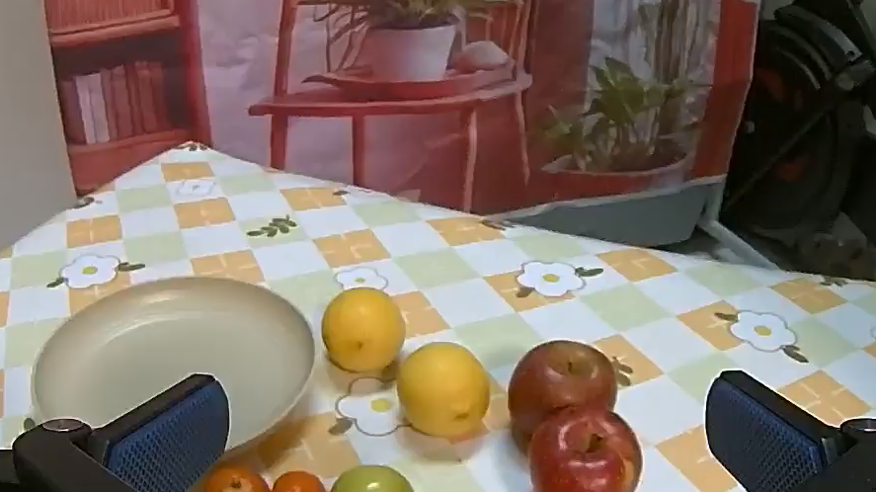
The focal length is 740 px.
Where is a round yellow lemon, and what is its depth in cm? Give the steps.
Pixel: (360, 328)
Opposite edges: (363, 287), (363, 373)
Span in pixels = 373 - 287 = 86 px
Actual span ~ 5.7 cm
Depth = focal length * actual span / span in pixels = 740 * 5.7 / 86 = 49.0 cm
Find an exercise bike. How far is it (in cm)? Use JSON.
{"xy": [833, 141], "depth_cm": 134.0}
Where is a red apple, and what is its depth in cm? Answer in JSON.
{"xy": [586, 457], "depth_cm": 36.1}
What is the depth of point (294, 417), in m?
0.450
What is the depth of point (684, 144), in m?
1.422
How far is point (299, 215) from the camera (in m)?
0.689
